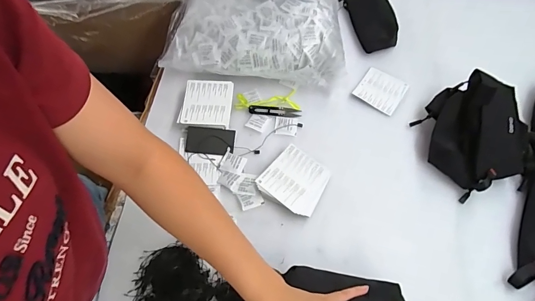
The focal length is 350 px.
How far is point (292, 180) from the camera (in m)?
0.596
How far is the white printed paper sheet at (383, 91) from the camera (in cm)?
72.6
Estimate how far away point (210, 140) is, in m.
0.644
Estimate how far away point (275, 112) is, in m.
0.687
